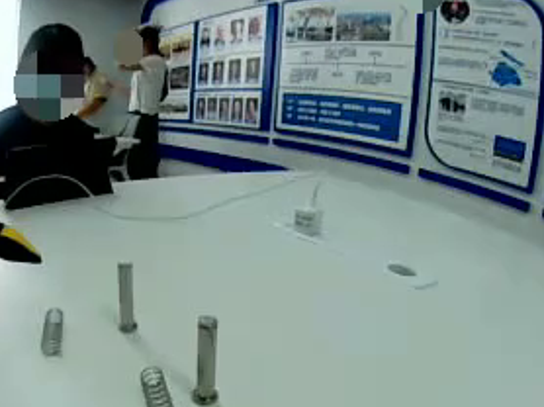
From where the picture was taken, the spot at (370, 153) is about 2.58 m away.
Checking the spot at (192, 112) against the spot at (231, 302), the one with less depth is the spot at (231, 302).
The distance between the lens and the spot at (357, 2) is 2.49 m.
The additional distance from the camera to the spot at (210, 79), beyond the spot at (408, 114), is 1.43 m.
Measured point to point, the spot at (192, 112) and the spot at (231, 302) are 3.88 m apart.
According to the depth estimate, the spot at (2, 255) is 0.31 m from the camera.
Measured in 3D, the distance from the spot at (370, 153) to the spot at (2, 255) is 2.46 m.
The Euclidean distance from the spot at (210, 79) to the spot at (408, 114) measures 2.07 m.
